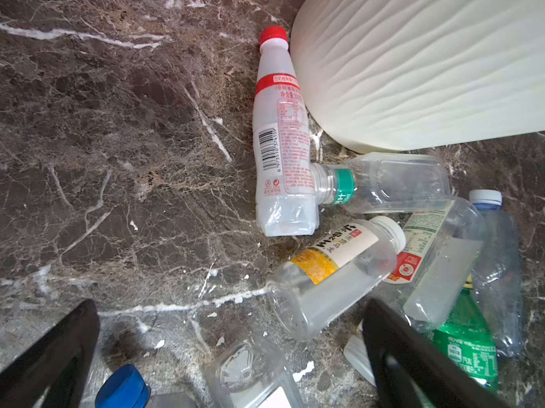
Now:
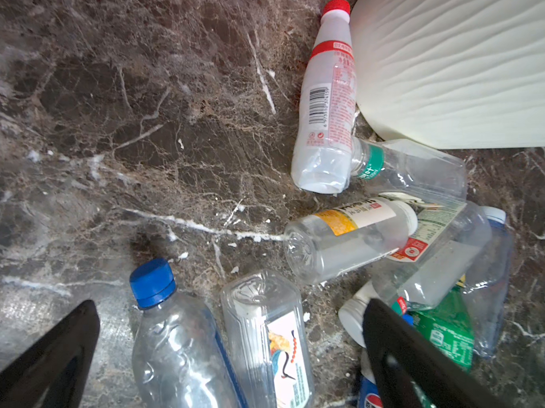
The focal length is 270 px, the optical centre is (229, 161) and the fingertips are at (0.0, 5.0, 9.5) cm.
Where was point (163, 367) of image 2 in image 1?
out of view
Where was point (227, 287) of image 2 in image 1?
[216, 363]
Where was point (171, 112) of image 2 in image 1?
[117, 196]
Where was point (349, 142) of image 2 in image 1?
[308, 180]
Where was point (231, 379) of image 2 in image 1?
out of view
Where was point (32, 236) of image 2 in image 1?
out of view
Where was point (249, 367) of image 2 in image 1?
out of view
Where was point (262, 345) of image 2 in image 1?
out of view
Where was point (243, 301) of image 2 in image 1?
[229, 386]
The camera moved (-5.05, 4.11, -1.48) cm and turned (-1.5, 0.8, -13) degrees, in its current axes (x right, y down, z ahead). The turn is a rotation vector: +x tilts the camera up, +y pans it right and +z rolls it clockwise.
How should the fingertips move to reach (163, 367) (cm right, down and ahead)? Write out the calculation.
Same point in image 1: out of view, so can't triangulate
Estimated depth ≈ 17.6 cm
Right of the camera ≈ -4.3 cm
Down from the camera ≈ 12.7 cm
Offset = (right, down, depth) - fingertips = (-4.3, 12.7, 17.6) - (0.0, 5.0, 9.5) = (-4.3, 7.7, 8.1) cm
Is that point where the fingertips would close? no
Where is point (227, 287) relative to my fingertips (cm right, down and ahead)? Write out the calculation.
Same point in image 1: (216, 363)
Lens distortion: small
With the camera's turn undone = (216, 363) rotated by (1.5, -0.8, 13) degrees = (169, 344)
Parallax in x = 169 - 227 = -58 px
Pixels from centre = 169 - 229 = -60 px
Depth = (focal length × move right - pixels from centre × move ahead) / parallax = (270 × (-5.05) - (-60) × (-1.48)) / (-58) = (-1363.5 - 88.8) / (-58) = -1452.3 / (-58) = 25.0 cm
Right of the camera ≈ -0.1 cm
Down from the camera ≈ 11.0 cm
Offset = (right, down, depth) - fingertips = (-0.1, 11.0, 25.0) - (0.0, 5.0, 9.5) = (-0.1, 6.0, 15.5) cm
Is that point where the fingertips would close? no
